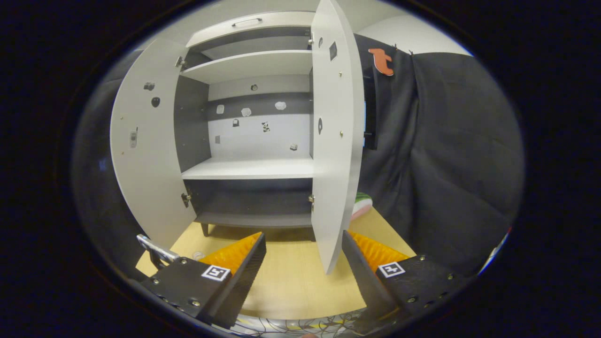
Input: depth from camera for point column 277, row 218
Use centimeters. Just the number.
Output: 60.1
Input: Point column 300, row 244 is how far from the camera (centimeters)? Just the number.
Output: 60.6
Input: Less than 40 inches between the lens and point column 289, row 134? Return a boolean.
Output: True
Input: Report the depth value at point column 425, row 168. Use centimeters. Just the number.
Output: 71.7
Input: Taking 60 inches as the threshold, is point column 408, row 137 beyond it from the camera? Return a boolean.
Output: False
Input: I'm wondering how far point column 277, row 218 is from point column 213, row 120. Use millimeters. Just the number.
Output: 614
